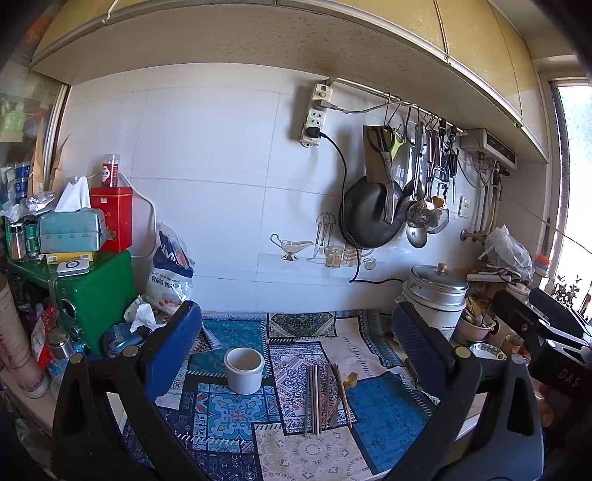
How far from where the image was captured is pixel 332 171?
66.3 centimetres

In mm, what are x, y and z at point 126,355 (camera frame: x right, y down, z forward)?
(-68, 47, 63)

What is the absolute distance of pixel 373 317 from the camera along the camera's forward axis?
778mm

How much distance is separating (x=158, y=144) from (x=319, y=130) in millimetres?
483

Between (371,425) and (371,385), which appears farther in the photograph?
(371,385)

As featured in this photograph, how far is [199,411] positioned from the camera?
1.172 feet

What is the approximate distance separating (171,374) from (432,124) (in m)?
0.884

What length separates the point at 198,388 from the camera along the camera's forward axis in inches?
16.67

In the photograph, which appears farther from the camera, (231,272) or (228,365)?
(231,272)

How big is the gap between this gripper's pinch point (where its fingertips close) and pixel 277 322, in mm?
653

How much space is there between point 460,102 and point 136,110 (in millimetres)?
1018

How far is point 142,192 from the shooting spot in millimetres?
572

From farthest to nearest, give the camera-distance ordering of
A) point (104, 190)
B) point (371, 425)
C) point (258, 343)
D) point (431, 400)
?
point (258, 343) > point (104, 190) > point (431, 400) > point (371, 425)

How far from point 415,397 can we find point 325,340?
1.180 ft

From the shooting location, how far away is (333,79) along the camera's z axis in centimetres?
52.2

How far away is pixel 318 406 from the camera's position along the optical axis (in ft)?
1.405

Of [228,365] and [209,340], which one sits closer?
[228,365]

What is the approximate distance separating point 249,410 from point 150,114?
850 mm

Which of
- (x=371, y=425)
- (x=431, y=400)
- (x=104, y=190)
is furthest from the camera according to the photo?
(x=104, y=190)

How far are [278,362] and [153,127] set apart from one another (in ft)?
2.595

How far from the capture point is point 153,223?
601mm

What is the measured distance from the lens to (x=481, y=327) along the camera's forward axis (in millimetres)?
592

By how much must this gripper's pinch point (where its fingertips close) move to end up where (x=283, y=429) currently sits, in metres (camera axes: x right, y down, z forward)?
(-0.028, 0.370, 0.226)

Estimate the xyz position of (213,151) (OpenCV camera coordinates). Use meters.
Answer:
(-0.238, -0.249, 0.589)

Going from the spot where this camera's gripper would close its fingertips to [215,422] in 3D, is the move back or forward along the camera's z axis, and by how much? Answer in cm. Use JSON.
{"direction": "forward", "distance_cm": 20.9}

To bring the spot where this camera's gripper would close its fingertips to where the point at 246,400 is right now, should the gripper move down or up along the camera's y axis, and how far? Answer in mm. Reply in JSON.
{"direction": "down", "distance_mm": 343}

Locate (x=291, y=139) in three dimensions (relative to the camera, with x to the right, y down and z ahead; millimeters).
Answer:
(-16, -288, 619)
